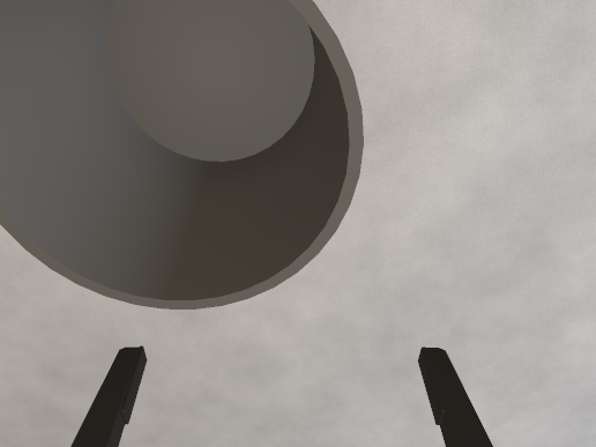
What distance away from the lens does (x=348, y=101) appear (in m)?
0.093

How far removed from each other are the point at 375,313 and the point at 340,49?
182mm

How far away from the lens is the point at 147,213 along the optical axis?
0.147m

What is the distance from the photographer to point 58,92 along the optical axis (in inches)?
5.22

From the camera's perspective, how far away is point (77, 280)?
11.1cm

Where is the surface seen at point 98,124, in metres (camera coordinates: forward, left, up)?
(0.157, 0.068, 0.034)

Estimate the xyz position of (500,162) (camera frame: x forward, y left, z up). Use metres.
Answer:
(0.206, -0.089, 0.027)

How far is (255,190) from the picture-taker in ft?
0.535

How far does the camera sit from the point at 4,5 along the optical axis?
8.6 cm

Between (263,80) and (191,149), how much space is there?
4.2 centimetres

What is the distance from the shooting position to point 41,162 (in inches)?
4.69

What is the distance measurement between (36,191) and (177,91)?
0.266ft

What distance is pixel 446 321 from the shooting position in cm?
25.3
